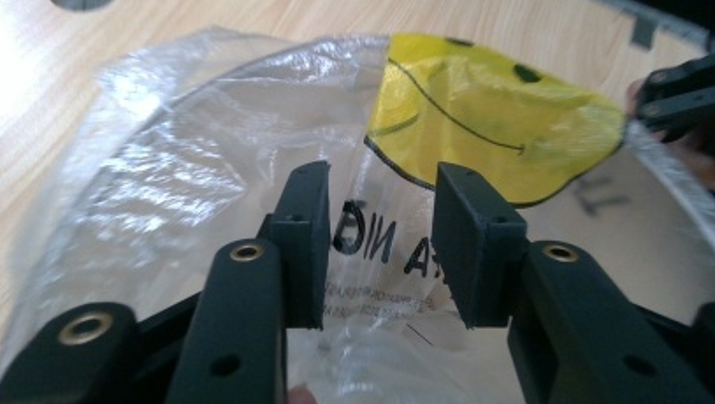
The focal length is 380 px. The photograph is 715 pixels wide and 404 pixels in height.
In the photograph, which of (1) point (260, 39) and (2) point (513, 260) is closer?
(2) point (513, 260)

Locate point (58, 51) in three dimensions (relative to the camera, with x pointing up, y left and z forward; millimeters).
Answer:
(107, 212, 271)

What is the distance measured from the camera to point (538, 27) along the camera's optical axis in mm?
354

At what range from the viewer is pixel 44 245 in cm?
22.0

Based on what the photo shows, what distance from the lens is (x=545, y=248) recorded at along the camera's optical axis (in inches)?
3.02

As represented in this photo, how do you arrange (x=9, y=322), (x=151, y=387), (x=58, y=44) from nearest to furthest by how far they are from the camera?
1. (x=151, y=387)
2. (x=9, y=322)
3. (x=58, y=44)

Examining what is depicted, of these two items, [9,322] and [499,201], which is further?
[9,322]

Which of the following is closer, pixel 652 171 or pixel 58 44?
pixel 652 171

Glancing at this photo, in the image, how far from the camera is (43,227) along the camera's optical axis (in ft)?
0.737

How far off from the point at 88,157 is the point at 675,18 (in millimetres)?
545

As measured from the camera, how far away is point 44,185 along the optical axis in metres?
0.234

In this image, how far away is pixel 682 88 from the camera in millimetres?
211

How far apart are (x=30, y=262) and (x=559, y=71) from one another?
412 millimetres

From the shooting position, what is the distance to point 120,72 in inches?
10.55

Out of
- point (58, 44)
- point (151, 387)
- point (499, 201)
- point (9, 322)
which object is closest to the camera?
point (151, 387)

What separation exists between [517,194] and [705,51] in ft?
1.394

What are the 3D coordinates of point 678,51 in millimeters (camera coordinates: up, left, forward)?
(146, -313, 368)

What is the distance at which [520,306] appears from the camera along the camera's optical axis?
79 mm

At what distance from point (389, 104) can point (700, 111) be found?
0.658 feet

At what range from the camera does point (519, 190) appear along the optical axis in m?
0.106

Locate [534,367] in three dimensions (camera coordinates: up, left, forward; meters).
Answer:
(-0.031, -0.033, 0.070)

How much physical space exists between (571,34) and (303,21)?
0.250 m

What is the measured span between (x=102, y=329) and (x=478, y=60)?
105 mm
